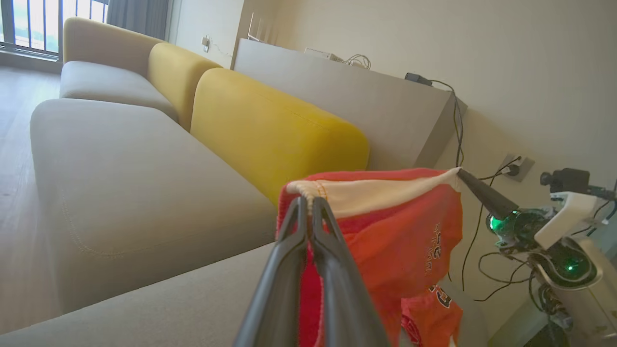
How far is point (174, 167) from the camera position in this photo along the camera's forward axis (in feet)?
2.635

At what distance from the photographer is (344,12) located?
4.465 ft

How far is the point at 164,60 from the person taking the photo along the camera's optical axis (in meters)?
1.832

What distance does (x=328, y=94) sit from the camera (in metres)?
1.134

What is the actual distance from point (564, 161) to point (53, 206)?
151.6 cm

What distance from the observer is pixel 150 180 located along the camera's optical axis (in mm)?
687

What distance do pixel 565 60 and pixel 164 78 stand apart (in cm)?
231.0

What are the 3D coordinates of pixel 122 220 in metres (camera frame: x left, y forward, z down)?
(0.423, 0.522, 0.084)

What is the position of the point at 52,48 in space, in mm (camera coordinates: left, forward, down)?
(2877, 2441, -1517)

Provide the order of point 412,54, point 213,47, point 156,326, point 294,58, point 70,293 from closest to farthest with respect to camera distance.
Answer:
point 156,326 → point 70,293 → point 412,54 → point 294,58 → point 213,47

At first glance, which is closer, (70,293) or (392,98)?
(70,293)

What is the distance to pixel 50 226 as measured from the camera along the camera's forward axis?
505 mm

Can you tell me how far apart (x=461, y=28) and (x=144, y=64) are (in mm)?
2552

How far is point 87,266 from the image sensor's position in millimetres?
454

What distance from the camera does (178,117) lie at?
1600mm

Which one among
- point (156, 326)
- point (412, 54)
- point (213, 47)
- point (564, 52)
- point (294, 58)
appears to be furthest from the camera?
point (213, 47)

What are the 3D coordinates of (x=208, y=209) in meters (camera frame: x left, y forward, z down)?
(0.284, 0.666, 0.075)

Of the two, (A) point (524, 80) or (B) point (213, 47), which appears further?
(B) point (213, 47)

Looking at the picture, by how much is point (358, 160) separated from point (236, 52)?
140.6 cm

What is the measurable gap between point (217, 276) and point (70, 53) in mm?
2658

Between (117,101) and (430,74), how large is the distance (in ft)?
5.546

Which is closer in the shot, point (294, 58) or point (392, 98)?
point (392, 98)

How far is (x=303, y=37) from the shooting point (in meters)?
1.590
